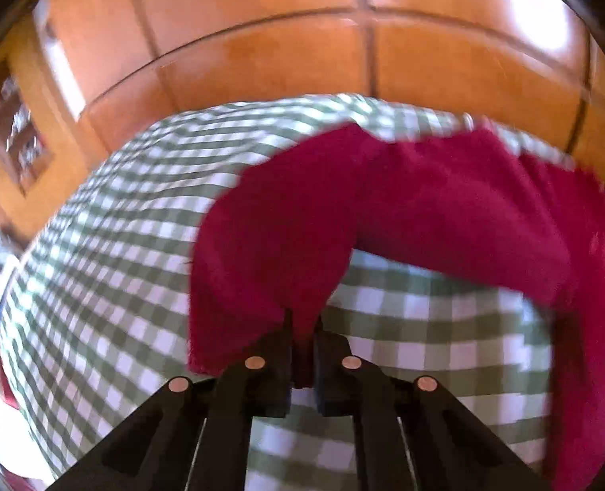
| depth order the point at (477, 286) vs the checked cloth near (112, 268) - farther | the checked cloth near (112, 268) |
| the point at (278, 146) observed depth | 9 inches |
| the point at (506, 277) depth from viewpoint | 4 inches |
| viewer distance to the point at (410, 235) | 5 inches |
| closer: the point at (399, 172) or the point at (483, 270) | the point at (483, 270) |
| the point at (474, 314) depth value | 4 inches |
